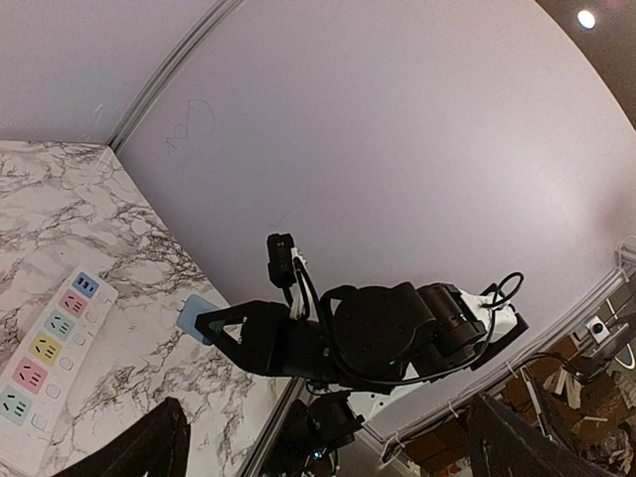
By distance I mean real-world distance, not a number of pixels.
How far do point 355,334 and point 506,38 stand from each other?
675mm

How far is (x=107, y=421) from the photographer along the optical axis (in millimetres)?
312

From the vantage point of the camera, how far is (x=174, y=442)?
0.08 meters

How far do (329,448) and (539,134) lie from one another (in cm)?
69.5

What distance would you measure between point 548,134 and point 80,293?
33.63 inches

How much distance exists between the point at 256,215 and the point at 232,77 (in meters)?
0.31

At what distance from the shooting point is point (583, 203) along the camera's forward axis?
21.95 inches

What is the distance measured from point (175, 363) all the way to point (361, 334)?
0.38m

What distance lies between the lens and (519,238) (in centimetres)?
60.1

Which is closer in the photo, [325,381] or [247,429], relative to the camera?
[325,381]

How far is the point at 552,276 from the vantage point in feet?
1.96

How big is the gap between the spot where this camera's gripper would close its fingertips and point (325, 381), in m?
0.21

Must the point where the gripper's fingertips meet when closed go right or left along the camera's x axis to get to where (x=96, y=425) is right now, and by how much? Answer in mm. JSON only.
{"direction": "left", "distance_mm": 271}

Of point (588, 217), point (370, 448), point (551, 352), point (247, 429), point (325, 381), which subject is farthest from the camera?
point (370, 448)

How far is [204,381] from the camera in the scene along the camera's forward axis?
0.49m

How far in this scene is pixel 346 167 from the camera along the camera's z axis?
0.64 meters

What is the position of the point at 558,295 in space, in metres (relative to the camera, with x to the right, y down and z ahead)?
(0.508, 0.109, 0.601)

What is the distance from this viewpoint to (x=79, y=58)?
44.4cm

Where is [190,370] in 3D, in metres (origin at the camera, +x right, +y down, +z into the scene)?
(-0.214, 0.199, 0.482)

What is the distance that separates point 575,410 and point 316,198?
2655 mm

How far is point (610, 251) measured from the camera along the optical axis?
558 millimetres

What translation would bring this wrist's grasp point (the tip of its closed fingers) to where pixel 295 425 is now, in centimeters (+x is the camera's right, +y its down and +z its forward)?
(-5.0, 25.6, 42.7)

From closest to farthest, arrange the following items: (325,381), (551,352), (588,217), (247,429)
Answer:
(325,381) < (247,429) < (588,217) < (551,352)

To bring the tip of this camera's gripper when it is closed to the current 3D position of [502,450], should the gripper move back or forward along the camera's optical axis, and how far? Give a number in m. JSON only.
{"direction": "back", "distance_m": 0.024}

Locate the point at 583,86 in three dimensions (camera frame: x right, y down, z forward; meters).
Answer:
(0.552, -0.337, 0.512)

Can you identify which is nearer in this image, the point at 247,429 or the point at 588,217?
the point at 247,429

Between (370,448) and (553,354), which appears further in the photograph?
(370,448)
